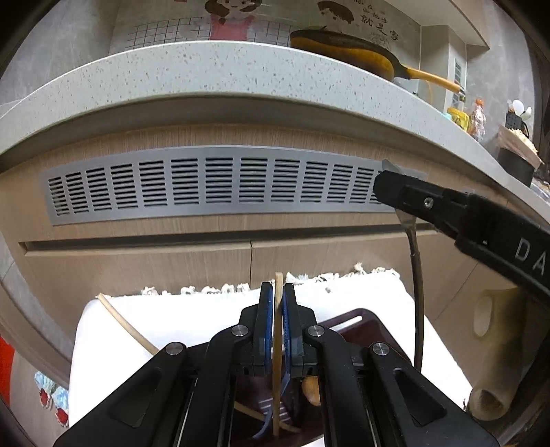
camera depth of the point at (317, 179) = 249mm.
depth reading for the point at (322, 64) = 151mm.
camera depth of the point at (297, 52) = 141mm.
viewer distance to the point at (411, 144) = 252mm.
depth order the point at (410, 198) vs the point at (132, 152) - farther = The point at (132, 152).
